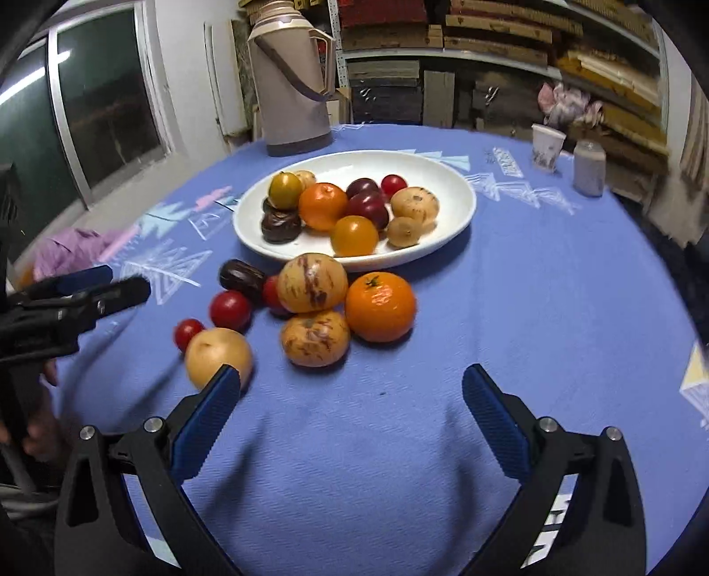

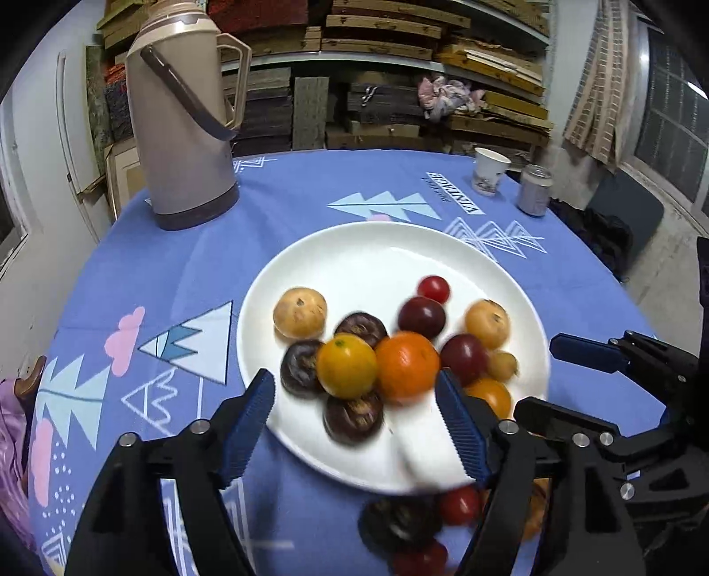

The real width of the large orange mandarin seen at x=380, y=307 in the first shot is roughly four centimetres.
